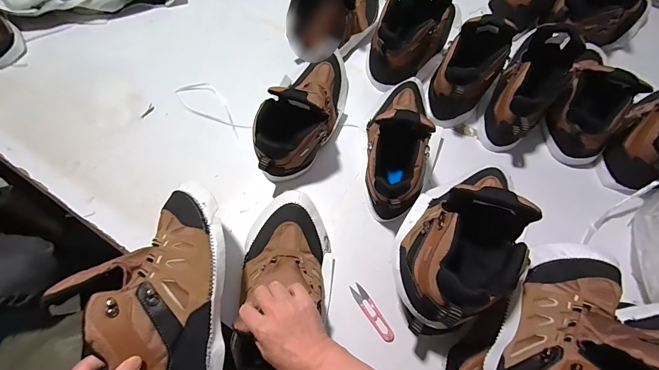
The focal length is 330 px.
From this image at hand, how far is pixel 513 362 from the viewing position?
37.7 centimetres

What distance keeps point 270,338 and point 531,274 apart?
0.351m

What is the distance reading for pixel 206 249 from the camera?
41.9 centimetres

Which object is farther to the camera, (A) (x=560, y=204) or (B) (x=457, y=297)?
(A) (x=560, y=204)

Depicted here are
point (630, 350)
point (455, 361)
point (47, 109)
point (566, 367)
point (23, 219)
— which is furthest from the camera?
point (23, 219)

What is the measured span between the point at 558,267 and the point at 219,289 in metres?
0.458

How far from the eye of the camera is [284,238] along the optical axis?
52.3 cm

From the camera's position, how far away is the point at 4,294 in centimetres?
76.4

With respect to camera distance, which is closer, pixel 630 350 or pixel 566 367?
pixel 630 350

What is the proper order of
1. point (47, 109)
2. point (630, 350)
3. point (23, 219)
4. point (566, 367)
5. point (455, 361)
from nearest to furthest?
point (630, 350) → point (566, 367) → point (455, 361) → point (47, 109) → point (23, 219)

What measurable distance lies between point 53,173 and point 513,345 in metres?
0.811

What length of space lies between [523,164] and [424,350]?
1.355 feet

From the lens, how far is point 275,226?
1.764 feet

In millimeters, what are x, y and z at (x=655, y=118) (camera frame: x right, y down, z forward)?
(565, -116, 564)

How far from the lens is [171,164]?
636mm

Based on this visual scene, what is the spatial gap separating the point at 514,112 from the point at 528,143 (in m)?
0.120

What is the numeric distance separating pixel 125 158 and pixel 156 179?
82 millimetres

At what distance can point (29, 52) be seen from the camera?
2.407ft

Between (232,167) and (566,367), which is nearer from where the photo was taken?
(566,367)

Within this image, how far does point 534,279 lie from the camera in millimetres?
438

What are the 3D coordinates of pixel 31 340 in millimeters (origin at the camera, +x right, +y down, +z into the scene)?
(-814, 427, 890)

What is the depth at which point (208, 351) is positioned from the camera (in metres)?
0.374

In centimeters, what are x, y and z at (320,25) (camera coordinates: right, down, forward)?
(-1.8, -34.1, 69.7)
